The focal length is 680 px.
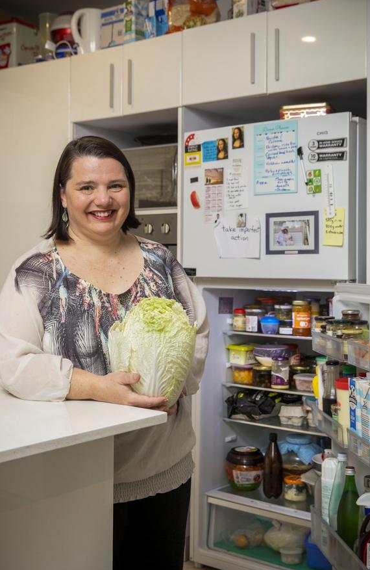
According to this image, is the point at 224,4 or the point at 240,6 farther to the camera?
the point at 224,4

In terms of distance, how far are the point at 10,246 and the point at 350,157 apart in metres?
2.05

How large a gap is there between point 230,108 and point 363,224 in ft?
3.07

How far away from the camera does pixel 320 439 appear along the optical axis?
3.33m

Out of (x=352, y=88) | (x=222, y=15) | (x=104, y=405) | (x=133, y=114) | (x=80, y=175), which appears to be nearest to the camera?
(x=104, y=405)

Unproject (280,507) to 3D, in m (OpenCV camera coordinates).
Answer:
(0.44, 1.02, 3.14)

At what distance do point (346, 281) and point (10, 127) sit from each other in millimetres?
2238

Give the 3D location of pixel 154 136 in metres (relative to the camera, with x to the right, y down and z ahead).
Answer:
(-0.17, -0.81, 3.72)

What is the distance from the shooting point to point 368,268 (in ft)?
9.14

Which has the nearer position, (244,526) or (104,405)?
(104,405)

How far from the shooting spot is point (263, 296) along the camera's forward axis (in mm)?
3552

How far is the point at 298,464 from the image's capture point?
129 inches

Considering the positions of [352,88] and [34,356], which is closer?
[34,356]

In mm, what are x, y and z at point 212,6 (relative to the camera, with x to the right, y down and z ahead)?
(135, -1360, 3360)

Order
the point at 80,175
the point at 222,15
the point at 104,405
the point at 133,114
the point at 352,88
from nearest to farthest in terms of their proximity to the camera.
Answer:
the point at 104,405, the point at 80,175, the point at 352,88, the point at 133,114, the point at 222,15

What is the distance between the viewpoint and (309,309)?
10.5 feet

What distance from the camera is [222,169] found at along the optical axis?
10.5ft

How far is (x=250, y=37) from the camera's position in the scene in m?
3.06

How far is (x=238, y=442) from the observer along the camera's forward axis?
356 cm

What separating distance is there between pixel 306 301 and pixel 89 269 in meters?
1.56

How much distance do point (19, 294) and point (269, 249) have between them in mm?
1524

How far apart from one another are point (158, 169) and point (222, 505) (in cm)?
171

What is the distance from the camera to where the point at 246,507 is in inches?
126
